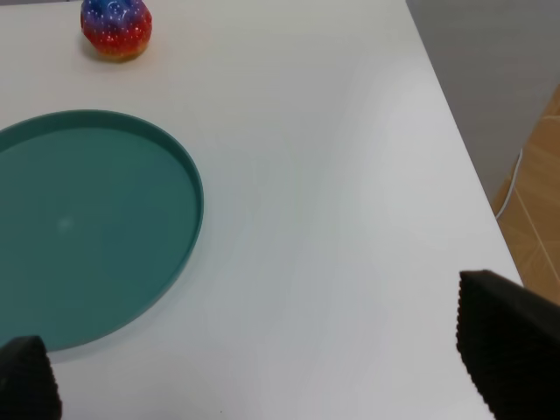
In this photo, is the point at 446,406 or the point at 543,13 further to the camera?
the point at 543,13

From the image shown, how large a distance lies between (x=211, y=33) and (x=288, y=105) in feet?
0.44

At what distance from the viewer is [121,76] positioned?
0.51 m

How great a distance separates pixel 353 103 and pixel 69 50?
0.932ft

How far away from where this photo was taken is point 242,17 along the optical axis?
0.59 m

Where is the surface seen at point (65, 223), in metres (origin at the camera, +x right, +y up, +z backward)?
(-0.157, -0.009, -0.390)

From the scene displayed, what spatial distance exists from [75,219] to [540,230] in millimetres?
1324

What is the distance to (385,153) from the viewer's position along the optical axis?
0.47 metres

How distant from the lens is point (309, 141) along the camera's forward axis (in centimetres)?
47.3

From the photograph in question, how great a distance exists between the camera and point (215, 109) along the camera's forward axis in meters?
0.49

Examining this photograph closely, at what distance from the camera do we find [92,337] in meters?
0.33

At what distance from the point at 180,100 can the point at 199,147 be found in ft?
0.21

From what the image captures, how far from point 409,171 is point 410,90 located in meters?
0.12

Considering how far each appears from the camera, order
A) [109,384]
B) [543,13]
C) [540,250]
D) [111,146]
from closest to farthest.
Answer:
[109,384], [111,146], [543,13], [540,250]

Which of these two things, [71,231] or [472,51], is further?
[472,51]

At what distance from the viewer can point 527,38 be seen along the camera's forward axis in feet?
2.46

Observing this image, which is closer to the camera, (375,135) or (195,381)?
(195,381)

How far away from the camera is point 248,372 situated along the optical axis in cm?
33.4

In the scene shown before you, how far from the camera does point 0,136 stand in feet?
1.38

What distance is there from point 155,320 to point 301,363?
0.326ft

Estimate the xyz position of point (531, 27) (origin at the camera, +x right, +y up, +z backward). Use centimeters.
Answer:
(34.0, 24.9, -73.2)

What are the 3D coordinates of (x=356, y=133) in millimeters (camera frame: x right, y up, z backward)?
(68, 70, -484)

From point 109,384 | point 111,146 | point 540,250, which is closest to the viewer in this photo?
point 109,384
